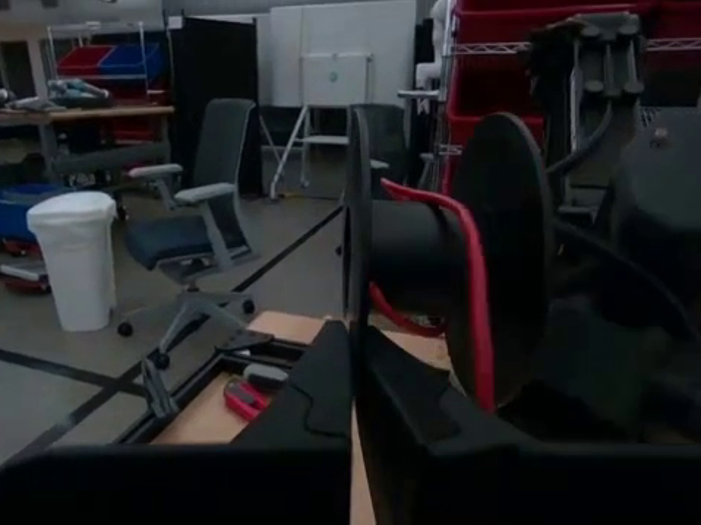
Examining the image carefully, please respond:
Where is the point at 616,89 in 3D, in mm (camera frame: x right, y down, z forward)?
(186, -121, 347)

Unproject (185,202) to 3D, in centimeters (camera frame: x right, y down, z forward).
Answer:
(-61.6, -22.3, 171.9)

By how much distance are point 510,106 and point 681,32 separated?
0.48 metres

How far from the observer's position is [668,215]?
7.17 inches

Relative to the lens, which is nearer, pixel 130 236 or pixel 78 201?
pixel 130 236

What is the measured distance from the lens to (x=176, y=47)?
12.895 feet

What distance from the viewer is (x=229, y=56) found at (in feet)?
13.93

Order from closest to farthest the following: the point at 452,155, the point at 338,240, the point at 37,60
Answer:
the point at 452,155
the point at 338,240
the point at 37,60

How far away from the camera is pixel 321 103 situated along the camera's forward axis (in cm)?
474.2

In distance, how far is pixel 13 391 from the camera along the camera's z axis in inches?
69.30

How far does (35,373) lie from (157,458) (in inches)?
90.94

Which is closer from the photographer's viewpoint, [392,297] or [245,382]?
[392,297]

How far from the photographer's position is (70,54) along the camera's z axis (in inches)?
173.40

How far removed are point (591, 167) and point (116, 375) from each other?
2.01 metres

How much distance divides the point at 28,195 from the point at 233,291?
1.30 metres

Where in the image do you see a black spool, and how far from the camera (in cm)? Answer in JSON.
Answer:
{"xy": [485, 262], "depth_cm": 12.5}

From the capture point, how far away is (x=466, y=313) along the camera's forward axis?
0.12 metres

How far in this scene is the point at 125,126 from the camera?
3.67 metres
